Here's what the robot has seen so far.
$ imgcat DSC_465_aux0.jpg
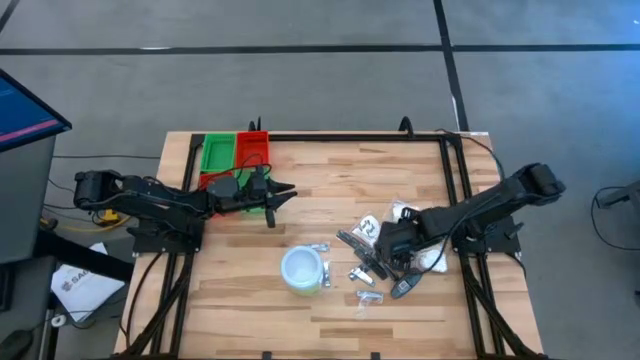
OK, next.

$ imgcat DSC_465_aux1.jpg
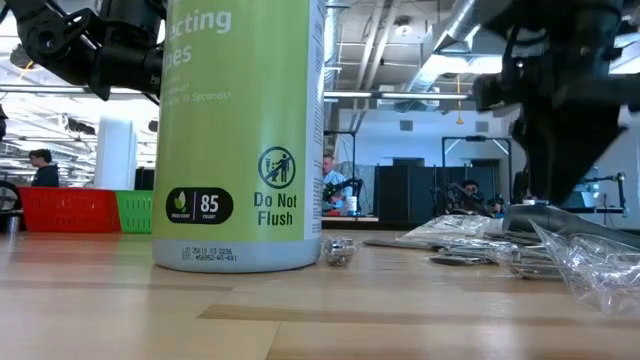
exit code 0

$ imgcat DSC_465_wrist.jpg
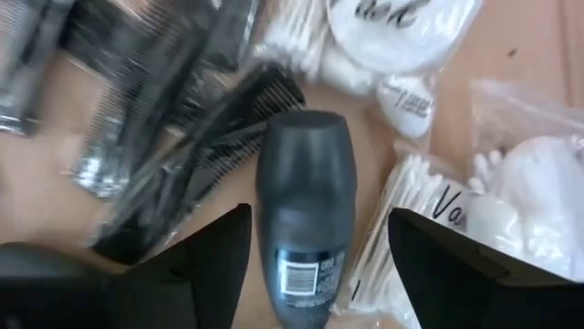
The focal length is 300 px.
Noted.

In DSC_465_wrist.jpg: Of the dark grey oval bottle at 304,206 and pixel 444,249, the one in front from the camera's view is pixel 444,249.
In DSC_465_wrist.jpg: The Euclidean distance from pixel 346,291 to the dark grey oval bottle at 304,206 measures 73 mm.
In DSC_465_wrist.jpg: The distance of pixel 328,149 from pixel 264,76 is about 54 mm.
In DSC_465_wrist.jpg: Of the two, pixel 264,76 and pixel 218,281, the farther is pixel 264,76.
